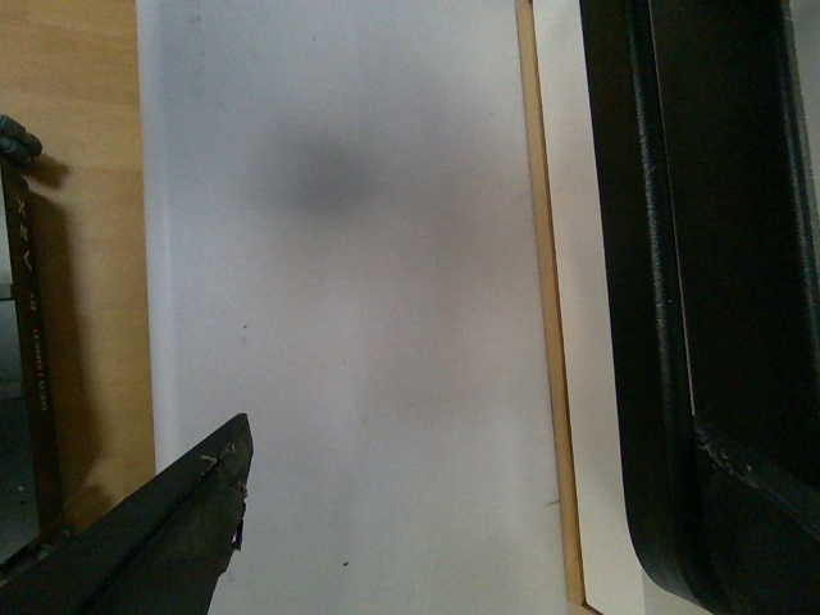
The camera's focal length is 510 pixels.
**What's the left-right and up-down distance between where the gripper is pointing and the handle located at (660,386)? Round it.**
4 cm to the right, then 1 cm up

